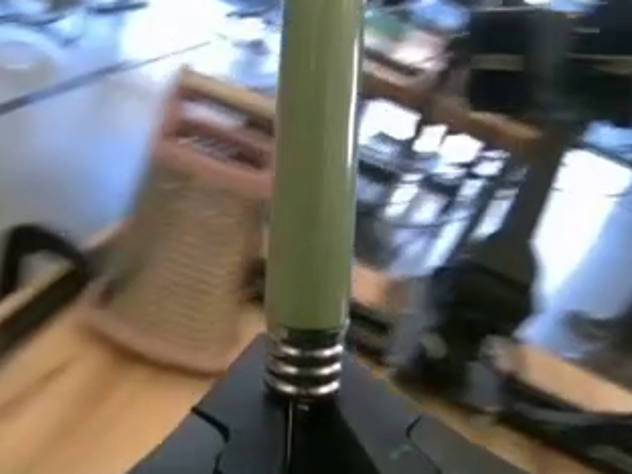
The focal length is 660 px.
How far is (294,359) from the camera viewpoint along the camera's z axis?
82 millimetres

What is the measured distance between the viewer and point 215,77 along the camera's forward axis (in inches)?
20.43

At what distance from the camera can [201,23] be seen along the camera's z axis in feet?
13.975

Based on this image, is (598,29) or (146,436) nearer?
(598,29)

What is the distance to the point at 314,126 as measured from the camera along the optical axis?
8.0 cm

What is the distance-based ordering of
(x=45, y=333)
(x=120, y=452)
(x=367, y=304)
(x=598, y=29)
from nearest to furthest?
(x=598, y=29) → (x=120, y=452) → (x=45, y=333) → (x=367, y=304)

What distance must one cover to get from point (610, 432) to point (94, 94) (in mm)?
3004

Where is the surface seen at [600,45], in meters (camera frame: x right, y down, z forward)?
(0.156, -0.106, 0.386)

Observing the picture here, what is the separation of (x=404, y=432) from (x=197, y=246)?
50.2cm

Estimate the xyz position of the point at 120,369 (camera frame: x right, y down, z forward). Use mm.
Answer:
(-174, 118, 565)

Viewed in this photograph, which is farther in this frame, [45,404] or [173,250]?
[173,250]

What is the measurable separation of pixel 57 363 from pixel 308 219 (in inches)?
20.54

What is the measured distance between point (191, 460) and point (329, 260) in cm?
3.1

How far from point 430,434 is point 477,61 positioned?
38.9cm

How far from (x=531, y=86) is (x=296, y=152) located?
1.177 ft

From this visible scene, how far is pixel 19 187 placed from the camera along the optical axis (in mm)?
2285

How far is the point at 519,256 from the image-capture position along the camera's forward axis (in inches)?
26.01

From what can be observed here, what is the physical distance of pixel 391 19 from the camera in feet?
7.524

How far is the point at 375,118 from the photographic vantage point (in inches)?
121.87

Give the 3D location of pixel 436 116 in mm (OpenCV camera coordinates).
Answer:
(306, -313, 1766)

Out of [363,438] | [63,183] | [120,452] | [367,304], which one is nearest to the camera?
[363,438]

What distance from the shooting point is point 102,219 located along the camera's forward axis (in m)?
2.309
